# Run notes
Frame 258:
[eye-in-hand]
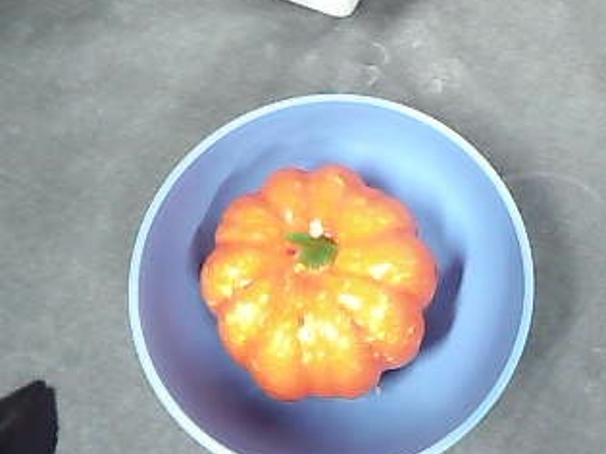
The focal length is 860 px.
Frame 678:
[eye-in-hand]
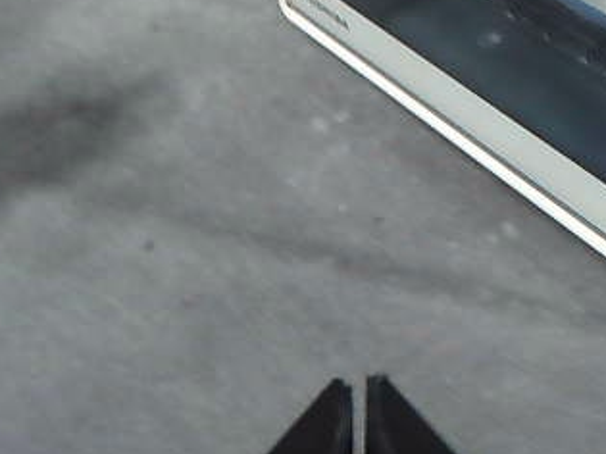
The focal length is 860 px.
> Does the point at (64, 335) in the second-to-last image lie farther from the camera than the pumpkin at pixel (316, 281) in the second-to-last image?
Yes.
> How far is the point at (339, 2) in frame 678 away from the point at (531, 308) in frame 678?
Approx. 7.9 inches.
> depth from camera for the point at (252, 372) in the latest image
Approx. 16.6 inches.
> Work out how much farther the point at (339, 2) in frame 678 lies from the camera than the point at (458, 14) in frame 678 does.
Approx. 3.6 inches.
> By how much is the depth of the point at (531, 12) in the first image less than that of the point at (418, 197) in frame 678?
3.5 inches.
